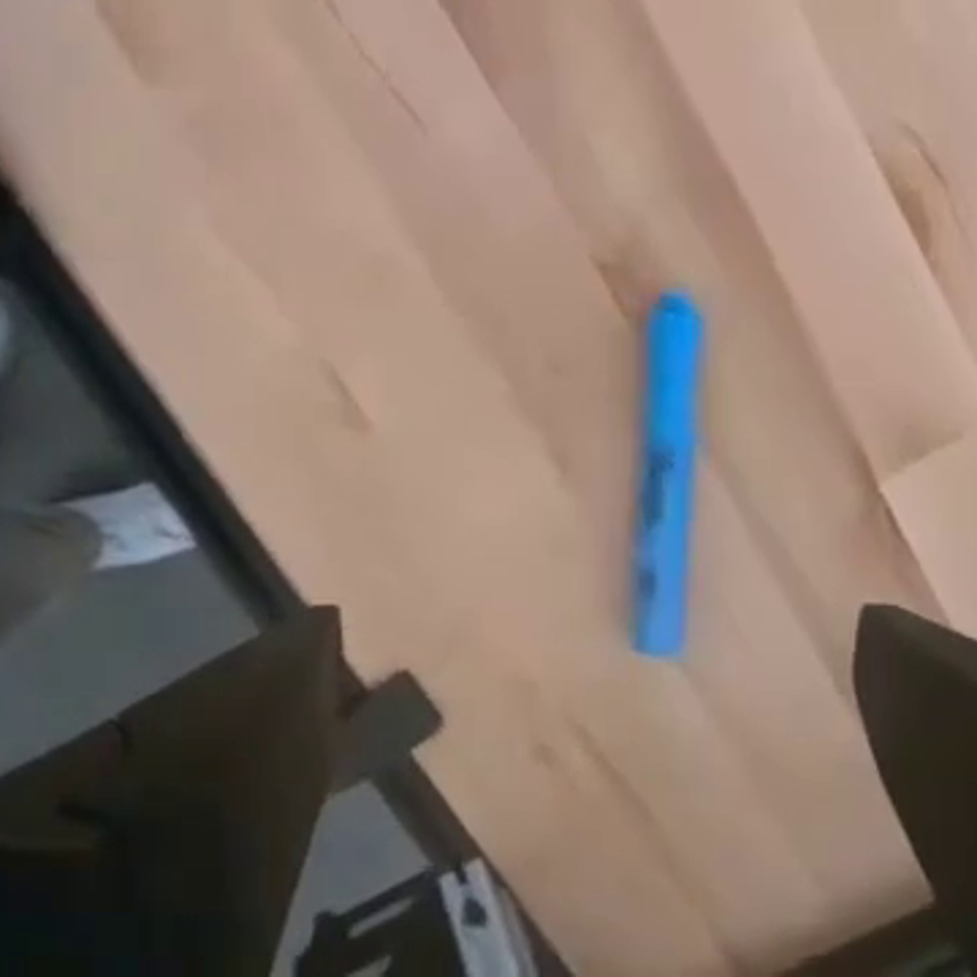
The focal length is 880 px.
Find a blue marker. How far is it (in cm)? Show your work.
Position in the image: (677, 321)
Edge pixels: (655, 655), (678, 292)
Size in the image = sqrt((678 - 655)^2 + (655 - 292)^2) = 364 px
Physical size: about 12.3 cm
Depth = focal length * physical size / size in the image = 880 * 12.3 / 364 = 29.7 cm
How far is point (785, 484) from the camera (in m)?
0.31
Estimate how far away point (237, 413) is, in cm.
30.7
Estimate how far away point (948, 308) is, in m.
0.29
